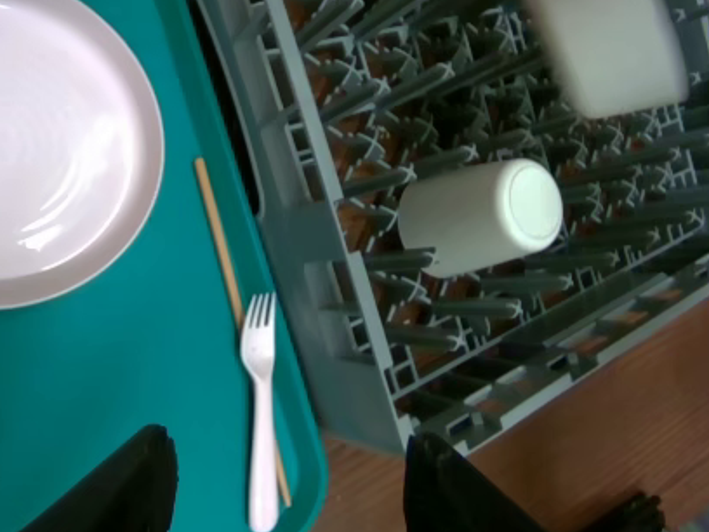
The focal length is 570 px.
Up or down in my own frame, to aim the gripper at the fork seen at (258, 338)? down
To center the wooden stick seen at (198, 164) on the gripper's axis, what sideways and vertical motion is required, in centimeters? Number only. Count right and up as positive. (-6.0, -3.8)
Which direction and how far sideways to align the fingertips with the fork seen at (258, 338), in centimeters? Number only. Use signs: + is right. -2.1
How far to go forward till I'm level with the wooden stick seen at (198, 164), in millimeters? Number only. 283
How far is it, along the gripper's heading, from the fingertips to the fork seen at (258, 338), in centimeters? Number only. 23.2
